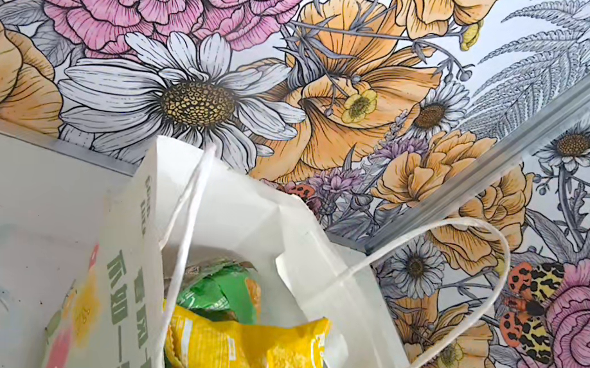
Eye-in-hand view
Prompt: I'd like the distance from the camera to the spot at (131, 291). Give it in centimeters.
Response: From where the picture was taken, the spot at (131, 291) is about 23.7 centimeters away.

Prompt: Kindly provide the distance between the spot at (100, 322) and the spot at (33, 355). Give it in centimeters.
Response: The actual distance between the spot at (100, 322) and the spot at (33, 355) is close to 19.3 centimeters.

Prompt: What is the depth separation between the spot at (100, 322) and the spot at (333, 270), the farther of the two? Give it in centimeters.
Response: Measured from the camera, the spot at (333, 270) sits behind the spot at (100, 322) by 6.4 centimeters.

